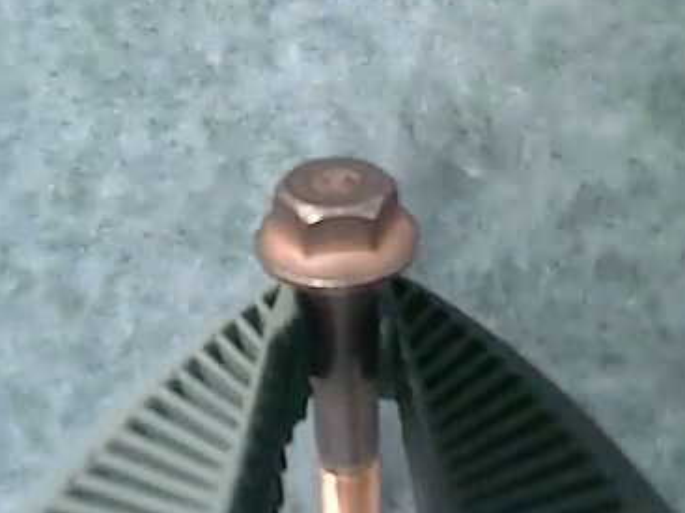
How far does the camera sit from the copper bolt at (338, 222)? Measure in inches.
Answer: 4.5
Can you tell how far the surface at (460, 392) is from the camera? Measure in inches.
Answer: 4.0
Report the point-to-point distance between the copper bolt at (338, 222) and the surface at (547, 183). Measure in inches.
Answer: 2.2
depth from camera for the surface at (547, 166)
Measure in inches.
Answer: 6.0
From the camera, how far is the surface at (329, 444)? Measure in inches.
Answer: 5.3
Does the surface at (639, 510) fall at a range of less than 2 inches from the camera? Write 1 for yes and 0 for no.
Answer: 0
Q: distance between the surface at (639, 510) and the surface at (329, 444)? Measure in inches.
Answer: 2.4
